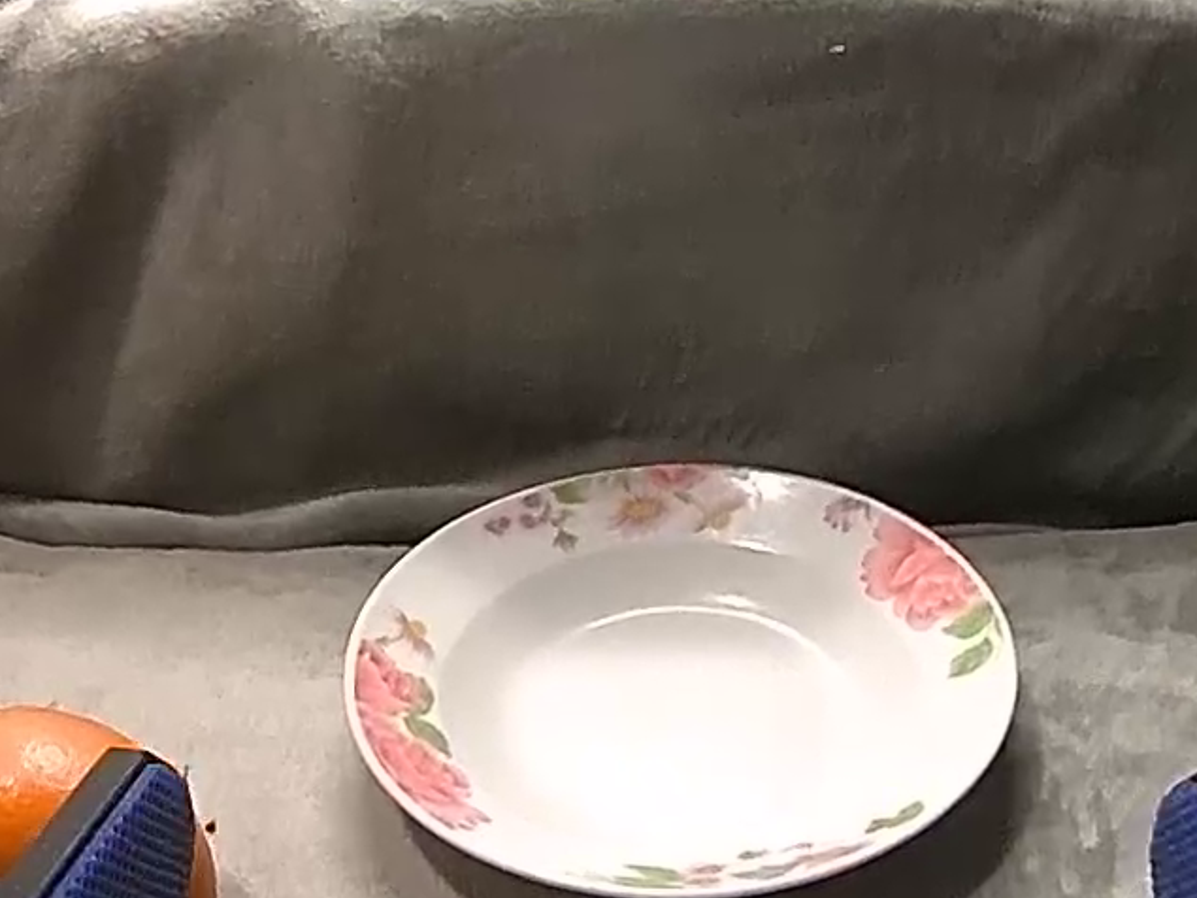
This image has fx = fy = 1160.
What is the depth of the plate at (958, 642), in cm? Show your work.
True size ~ 17.3 cm
Opposite edges: (344, 704), (1016, 662)
Apparent size = sqrt((1016 - 344)**2 + (704 - 662)**2) = 673 px
Depth = focal length * true size / apparent size = 1160 * 17.3 / 673 = 29.8 cm
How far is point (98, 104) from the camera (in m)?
0.334
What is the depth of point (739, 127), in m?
0.341
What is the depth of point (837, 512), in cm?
35.8
